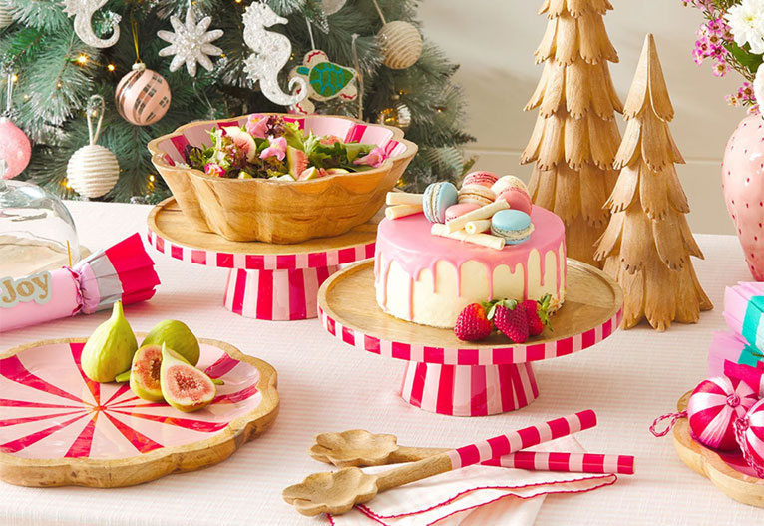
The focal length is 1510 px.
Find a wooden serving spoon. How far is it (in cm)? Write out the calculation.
Pixel: (395, 453)
Endpoints: (311, 447), (631, 465)
Apparent size = sqrt((631 - 311)^2 + (465 - 447)^2) = 321 px
Physical size ≈ 29.1 cm
Depth = focal length * physical size / apparent size = 1510 * 29.1 / 321 = 136.9 cm
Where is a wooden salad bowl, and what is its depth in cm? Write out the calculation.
Pixel: (282, 196)
Endpoints: (171, 190), (400, 176)
Apparent size = sqrt((400 - 171)^2 + (190 - 176)^2) = 229 px
Physical size ≈ 24.9 cm
Depth = focal length * physical size / apparent size = 1510 * 24.9 / 229 = 164.2 cm
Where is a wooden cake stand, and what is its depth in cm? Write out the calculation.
Pixel: (462, 361)
Endpoints: (321, 322), (605, 337)
Apparent size = sqrt((605 - 321)^2 + (337 - 322)^2) = 284 px
Physical size ≈ 27.6 cm
Depth = focal length * physical size / apparent size = 1510 * 27.6 / 284 = 146.7 cm
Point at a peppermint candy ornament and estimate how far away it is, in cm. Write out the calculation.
Pixel: (714, 412)
Endpoints: (655, 435), (754, 391)
Apparent size = sqrt((754 - 655)^2 + (435 - 391)^2) = 108 px
Physical size ≈ 9.6 cm
Depth = focal length * physical size / apparent size = 1510 * 9.6 / 108 = 134.2 cm
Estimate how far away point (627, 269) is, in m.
1.66
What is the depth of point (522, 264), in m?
1.44
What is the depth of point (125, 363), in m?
1.49
